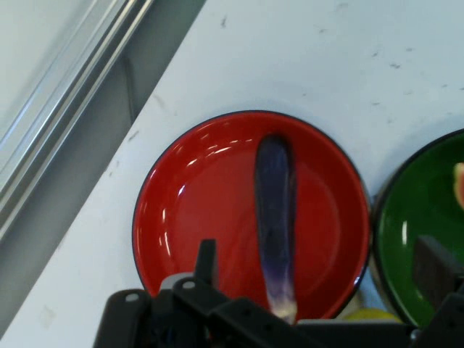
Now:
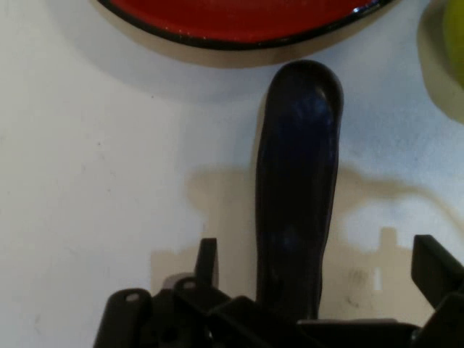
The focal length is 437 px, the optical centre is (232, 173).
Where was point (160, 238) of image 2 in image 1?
out of view
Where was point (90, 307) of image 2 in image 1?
out of view
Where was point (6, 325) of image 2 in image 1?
out of view
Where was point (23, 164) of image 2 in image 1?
out of view
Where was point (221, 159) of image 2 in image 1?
out of view
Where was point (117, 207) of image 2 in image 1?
out of view
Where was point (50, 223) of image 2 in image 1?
out of view
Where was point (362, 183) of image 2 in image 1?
out of view
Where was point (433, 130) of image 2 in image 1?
out of view
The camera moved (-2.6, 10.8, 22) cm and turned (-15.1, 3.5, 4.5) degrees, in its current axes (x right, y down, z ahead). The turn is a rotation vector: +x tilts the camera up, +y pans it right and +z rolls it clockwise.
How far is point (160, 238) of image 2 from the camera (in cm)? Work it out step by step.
Same point in image 1: out of view, so can't triangulate
Estimated depth ≈ 25.5 cm
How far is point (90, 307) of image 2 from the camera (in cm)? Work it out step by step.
Same point in image 1: out of view, so can't triangulate
Estimated depth ≈ 26.3 cm
